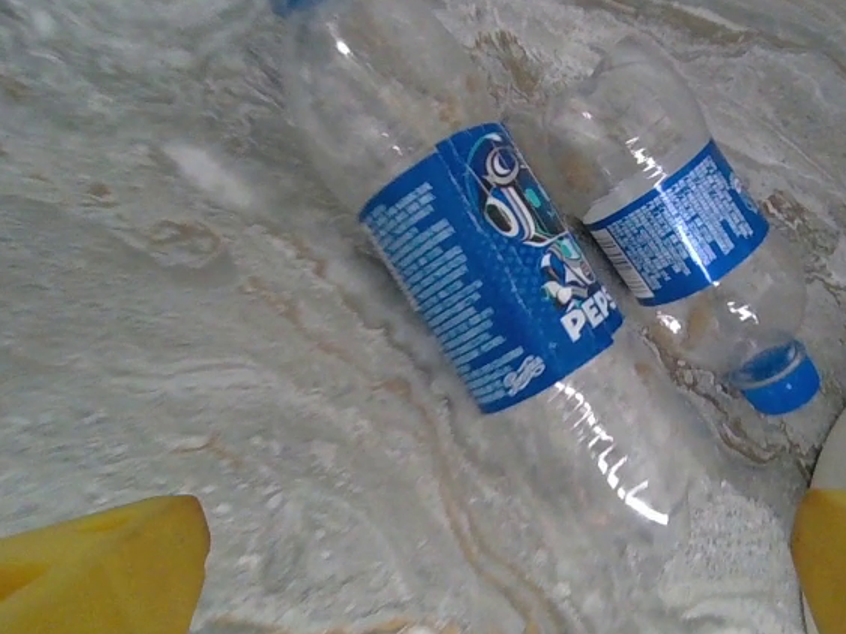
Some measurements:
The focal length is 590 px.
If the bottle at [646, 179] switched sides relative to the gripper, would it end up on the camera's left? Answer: Yes
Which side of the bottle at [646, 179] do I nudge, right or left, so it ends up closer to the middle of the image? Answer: Right
